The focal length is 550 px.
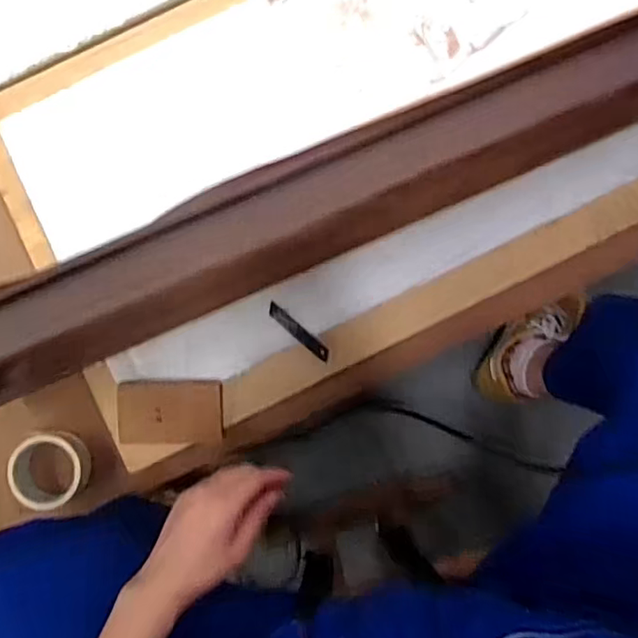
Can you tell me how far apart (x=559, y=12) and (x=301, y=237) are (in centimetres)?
53.0

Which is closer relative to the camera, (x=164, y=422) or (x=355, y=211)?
(x=355, y=211)

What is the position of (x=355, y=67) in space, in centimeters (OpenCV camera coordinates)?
(4.9, -34.0, 73.5)

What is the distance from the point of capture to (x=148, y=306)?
0.440 metres

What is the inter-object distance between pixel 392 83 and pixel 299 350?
38.1 cm

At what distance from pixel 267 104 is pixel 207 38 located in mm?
121

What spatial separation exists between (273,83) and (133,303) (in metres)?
0.451

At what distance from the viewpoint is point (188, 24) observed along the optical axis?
738 millimetres

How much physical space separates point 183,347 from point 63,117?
36.2cm

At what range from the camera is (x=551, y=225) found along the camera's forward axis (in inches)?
28.96

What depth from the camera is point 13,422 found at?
0.794m

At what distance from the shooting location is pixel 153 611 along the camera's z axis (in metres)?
0.429

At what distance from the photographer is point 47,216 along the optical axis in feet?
2.428

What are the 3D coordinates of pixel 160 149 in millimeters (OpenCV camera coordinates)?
(-222, -238, 757)

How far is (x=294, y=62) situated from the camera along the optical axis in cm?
73.9

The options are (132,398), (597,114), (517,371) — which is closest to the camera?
(597,114)

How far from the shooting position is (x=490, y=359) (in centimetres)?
87.4

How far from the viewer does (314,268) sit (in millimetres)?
720

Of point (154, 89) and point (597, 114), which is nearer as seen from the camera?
point (597, 114)

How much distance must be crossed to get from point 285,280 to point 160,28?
392 millimetres

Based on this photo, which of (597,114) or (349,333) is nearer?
(597,114)

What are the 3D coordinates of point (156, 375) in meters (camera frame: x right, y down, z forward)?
(-0.214, 0.074, 0.718)

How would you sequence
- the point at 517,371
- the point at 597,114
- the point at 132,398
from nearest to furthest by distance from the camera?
the point at 597,114
the point at 132,398
the point at 517,371
